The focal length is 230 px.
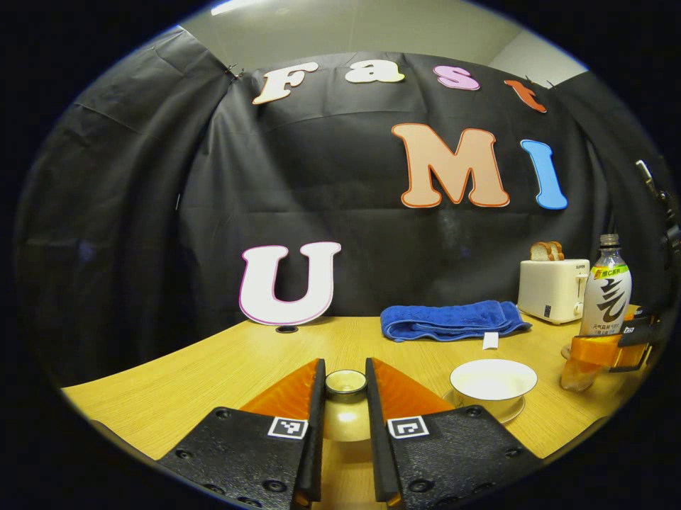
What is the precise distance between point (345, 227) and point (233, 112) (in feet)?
2.33

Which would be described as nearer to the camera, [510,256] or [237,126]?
[510,256]

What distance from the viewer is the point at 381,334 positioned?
454 mm

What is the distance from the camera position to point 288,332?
467mm

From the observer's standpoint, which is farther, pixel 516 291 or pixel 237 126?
pixel 237 126

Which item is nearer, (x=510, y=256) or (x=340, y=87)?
(x=510, y=256)

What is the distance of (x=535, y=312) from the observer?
0.38m

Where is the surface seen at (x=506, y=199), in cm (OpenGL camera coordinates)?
(48.9, 19.0, -52.4)

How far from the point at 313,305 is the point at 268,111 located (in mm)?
812

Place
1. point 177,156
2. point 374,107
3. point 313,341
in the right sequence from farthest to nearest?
point 374,107 > point 177,156 > point 313,341

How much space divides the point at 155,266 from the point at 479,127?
1.10 meters

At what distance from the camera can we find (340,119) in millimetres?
628

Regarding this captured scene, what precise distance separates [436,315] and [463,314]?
65 mm

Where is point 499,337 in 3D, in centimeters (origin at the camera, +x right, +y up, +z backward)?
(30.3, -17.9, -32.8)

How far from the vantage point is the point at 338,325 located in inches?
21.06

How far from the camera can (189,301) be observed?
0.56 m

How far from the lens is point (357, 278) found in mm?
637

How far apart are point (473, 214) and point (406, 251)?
9.25 inches

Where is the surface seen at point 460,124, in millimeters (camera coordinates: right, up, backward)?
(386, 488, -549)

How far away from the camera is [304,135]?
0.65 m

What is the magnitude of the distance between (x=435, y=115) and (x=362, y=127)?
0.834 feet

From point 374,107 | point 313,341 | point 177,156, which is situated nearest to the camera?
point 313,341

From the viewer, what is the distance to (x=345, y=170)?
63.4 centimetres
